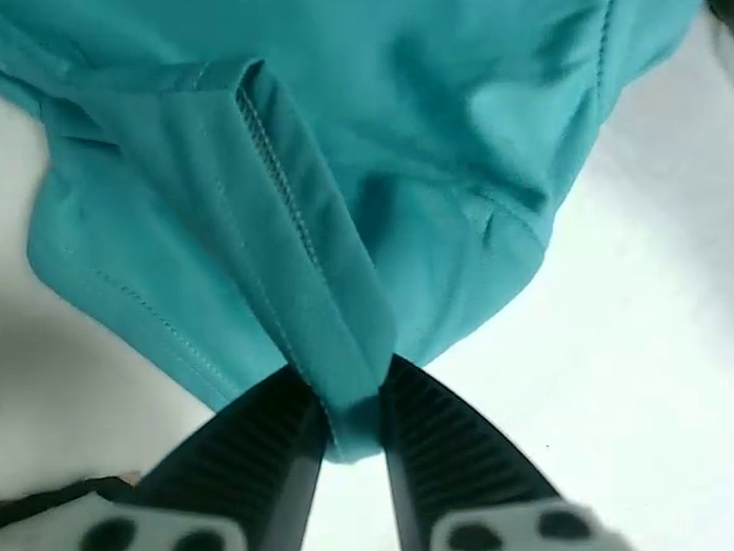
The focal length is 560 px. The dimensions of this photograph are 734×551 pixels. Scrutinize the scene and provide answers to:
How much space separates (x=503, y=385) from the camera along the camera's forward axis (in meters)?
0.215

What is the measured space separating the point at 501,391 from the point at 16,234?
0.179m

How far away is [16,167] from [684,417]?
10.32 inches

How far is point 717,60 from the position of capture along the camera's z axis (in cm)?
19.5

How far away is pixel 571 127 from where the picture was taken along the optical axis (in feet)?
0.582

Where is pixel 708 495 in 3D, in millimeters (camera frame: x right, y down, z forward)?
(146, 94, 239)

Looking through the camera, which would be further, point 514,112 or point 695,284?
point 695,284

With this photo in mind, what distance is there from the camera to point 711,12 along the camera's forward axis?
0.188m

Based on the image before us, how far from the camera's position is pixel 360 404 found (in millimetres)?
126

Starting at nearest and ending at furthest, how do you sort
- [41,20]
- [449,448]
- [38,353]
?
[449,448] < [41,20] < [38,353]

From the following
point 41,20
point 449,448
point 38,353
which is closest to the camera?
point 449,448

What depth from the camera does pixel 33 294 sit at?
0.188m

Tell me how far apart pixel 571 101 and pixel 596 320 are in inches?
3.35

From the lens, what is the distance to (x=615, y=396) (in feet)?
0.730

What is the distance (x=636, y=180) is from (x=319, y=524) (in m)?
0.176

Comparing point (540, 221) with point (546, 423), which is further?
point (546, 423)

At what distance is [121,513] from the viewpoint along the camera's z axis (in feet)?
0.250

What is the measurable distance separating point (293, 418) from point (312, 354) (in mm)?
21

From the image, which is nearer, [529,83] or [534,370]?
[529,83]

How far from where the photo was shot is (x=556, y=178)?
18.0 cm

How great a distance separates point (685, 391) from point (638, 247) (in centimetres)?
6.5

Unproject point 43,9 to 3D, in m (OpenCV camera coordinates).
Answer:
(-0.087, -0.072, 0.150)

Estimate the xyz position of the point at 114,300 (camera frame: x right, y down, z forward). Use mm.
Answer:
(-78, 8, 175)
